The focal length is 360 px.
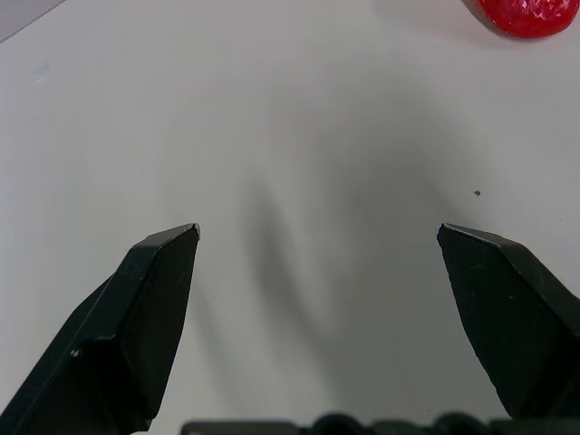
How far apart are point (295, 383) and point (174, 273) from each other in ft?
0.32

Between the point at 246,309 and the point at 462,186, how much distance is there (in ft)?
0.36

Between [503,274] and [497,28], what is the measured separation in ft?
0.48

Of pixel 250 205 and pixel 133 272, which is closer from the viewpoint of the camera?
pixel 133 272

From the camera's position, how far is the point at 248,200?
0.18m

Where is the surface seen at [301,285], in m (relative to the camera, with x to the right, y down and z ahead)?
(0.006, 0.031, 0.165)

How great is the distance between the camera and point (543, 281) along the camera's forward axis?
67 millimetres

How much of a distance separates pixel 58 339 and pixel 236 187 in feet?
0.44

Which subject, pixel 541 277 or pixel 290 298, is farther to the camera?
pixel 290 298

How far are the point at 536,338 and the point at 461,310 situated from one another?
0.02m

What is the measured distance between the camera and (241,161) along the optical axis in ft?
0.63

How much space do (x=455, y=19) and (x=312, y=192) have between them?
4.34 inches

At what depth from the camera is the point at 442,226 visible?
10.0 cm

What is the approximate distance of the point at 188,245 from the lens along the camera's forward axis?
0.10 metres

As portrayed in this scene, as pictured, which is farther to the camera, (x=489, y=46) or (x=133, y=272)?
(x=489, y=46)

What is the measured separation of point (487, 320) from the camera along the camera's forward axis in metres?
0.08

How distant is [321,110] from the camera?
183 millimetres

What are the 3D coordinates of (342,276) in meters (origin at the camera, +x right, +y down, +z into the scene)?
(0.023, 0.026, 0.159)

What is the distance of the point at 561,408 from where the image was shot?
0.06 m

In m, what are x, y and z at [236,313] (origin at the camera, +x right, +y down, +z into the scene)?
(-0.025, 0.045, 0.172)

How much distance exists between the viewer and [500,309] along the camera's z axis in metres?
0.07
